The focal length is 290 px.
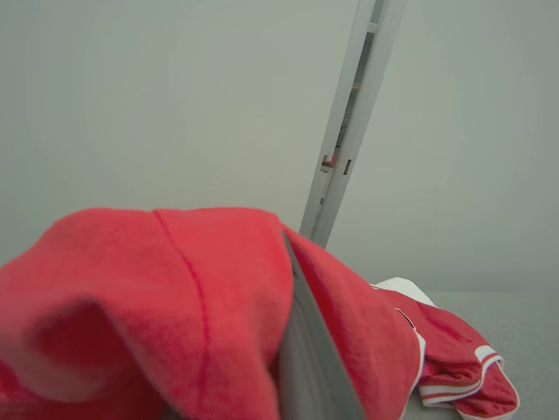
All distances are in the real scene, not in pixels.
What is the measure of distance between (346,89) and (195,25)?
1.018 ft

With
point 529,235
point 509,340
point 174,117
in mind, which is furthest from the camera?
point 529,235

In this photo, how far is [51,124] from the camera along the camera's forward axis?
19.11 inches

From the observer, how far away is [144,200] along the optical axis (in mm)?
585

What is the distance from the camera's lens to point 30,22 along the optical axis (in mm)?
410

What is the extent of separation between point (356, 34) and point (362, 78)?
0.081m

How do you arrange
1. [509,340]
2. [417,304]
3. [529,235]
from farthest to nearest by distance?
[529,235] → [509,340] → [417,304]

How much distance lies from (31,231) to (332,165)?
0.679 metres

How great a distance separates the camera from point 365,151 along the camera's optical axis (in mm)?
649

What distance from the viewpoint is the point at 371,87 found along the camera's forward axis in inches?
23.37

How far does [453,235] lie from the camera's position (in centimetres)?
79.2

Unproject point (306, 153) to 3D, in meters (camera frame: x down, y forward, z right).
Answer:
(-0.122, 0.623, 0.058)

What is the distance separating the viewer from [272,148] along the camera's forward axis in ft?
1.975

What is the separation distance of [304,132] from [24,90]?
1.746 ft

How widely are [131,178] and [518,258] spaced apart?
1.067 metres

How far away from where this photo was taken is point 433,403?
0.908ft

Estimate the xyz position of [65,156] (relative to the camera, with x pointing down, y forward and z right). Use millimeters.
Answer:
(-105, 514, -420)

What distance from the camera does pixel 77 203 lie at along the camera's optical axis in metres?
0.555

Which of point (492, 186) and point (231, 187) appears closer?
point (231, 187)

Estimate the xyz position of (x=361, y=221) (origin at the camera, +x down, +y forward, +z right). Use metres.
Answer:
(0.030, 0.724, 0.200)

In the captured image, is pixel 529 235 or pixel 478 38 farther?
pixel 529 235

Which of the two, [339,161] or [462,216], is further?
[462,216]

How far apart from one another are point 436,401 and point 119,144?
0.609 meters
